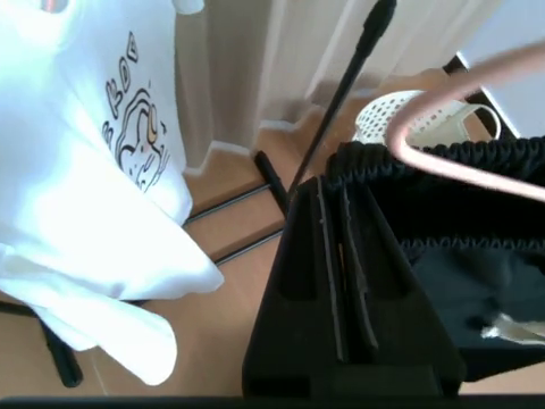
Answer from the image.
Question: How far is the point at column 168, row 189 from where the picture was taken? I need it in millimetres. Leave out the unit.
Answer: 691

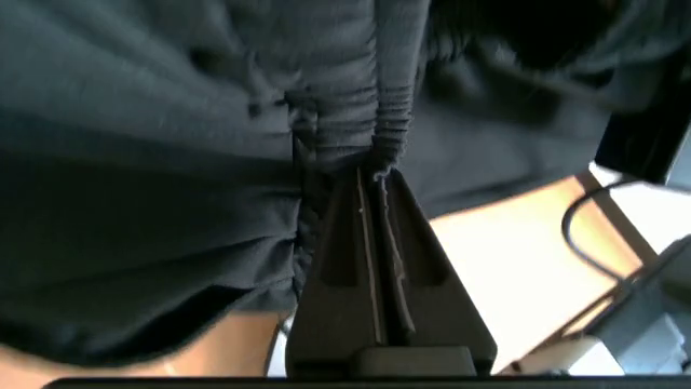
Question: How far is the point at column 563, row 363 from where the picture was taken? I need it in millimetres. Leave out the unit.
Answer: 347

